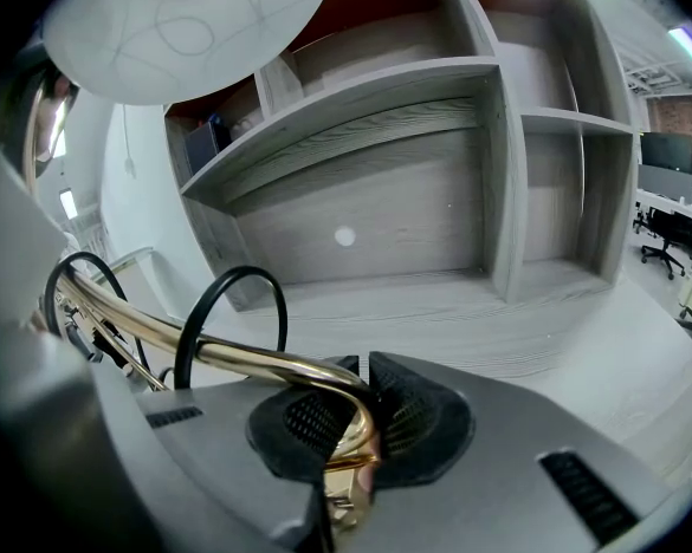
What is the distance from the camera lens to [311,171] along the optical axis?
337 millimetres

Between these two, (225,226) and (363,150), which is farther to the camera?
(225,226)

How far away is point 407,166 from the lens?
277 millimetres

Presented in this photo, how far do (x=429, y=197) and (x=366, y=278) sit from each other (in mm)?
227

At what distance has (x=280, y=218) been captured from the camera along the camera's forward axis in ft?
1.369

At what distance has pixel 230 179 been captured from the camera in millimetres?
363

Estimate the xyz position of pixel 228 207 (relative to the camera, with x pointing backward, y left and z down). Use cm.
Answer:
(-43.0, 32.4, -18.5)

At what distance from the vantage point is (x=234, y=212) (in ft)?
1.457

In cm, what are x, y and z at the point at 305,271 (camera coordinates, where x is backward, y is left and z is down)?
(-47.8, 10.8, -1.4)

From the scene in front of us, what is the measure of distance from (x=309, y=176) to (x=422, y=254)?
29.1 centimetres

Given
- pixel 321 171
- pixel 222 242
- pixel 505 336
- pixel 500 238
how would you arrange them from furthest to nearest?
1. pixel 222 242
2. pixel 321 171
3. pixel 500 238
4. pixel 505 336

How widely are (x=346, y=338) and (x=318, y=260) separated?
232mm

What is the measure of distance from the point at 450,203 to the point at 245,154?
38.4 centimetres

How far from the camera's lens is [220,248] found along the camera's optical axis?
0.414 m

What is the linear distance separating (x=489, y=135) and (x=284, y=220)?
0.439 meters

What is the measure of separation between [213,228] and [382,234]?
0.416 meters

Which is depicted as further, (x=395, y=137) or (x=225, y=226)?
(x=225, y=226)

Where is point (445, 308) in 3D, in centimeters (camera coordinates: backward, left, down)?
(-25.8, -15.7, 5.3)

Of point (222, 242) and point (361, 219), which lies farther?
point (222, 242)

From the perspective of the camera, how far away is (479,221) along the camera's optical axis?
0.279 m

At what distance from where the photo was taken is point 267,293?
1.654 feet

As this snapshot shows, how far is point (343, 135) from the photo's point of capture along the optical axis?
26.3 cm

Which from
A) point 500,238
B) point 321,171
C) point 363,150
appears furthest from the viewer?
point 321,171
